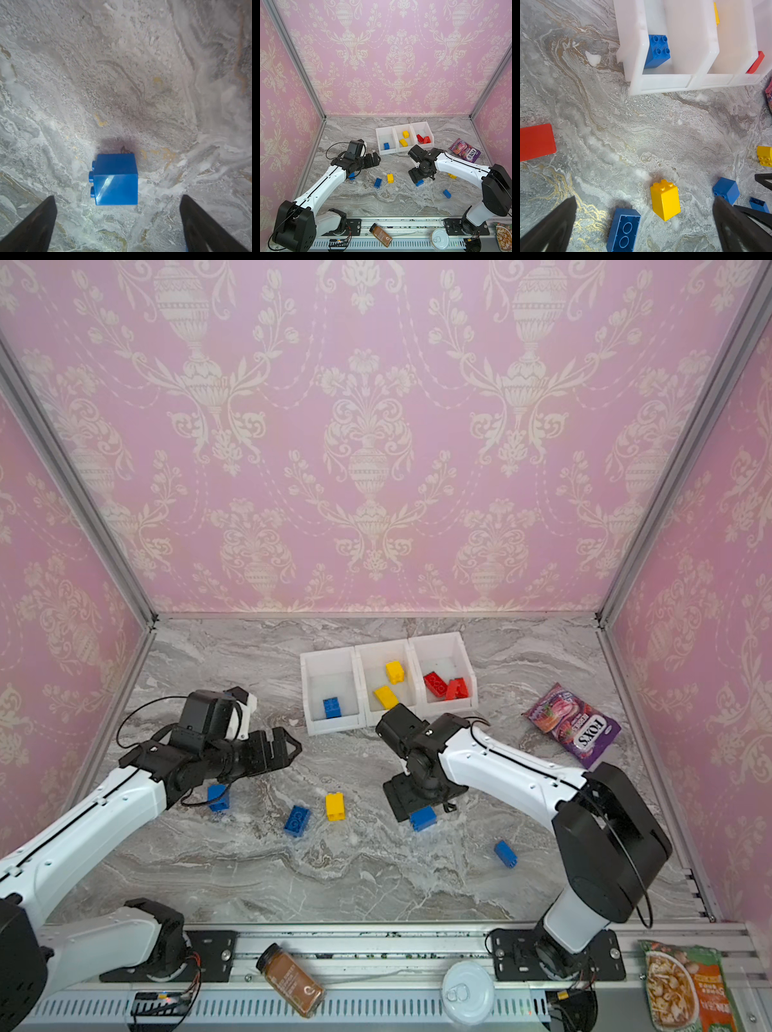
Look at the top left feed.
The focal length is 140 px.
3 cm wide hole, the blue lego at pixel (115,180) pass or not
=> Nope
